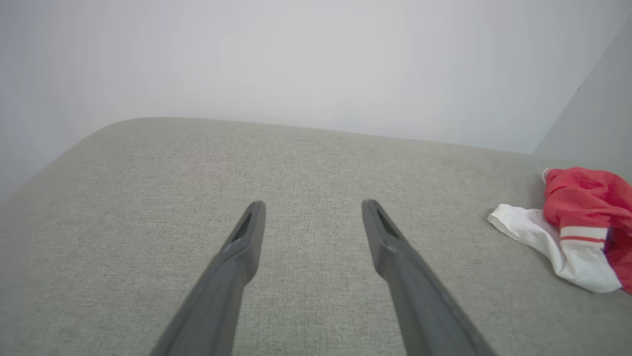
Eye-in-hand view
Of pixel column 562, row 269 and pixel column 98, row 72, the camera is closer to pixel column 562, row 269.
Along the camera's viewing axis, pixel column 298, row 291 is 192 millimeters out.
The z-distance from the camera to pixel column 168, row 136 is 373 millimeters.
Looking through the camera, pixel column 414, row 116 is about 592 millimeters away.
